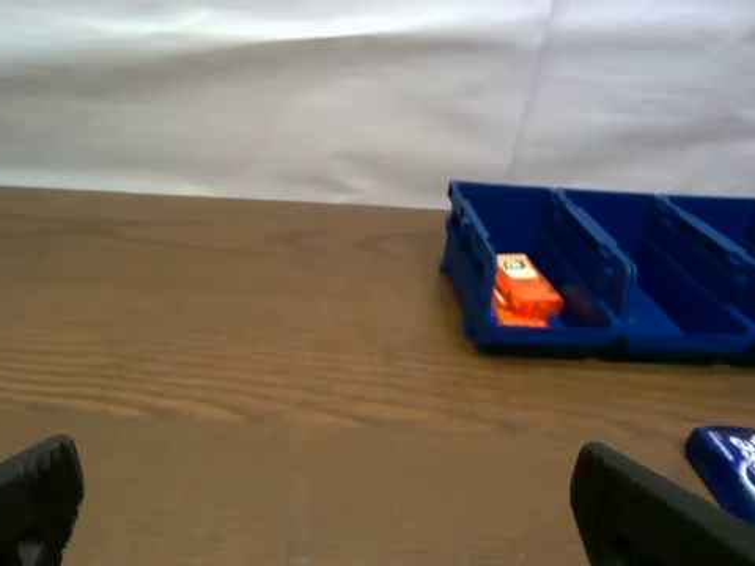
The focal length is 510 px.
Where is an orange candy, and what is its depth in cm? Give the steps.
Location: (526, 291)
Opposite edges: (493, 290), (556, 290)
Span in pixels = 556 − 493 = 63 px
Physical span ≈ 4.6 cm
Depth = focal length × physical span / span in pixels = 510 × 4.6 / 63 = 37.2 cm
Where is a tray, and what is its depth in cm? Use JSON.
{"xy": [626, 321], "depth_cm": 35.8}
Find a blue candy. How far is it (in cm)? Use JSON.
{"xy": [752, 481], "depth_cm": 27.2}
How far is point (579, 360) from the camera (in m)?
0.388
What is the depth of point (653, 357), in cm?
39.0
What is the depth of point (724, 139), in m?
0.565
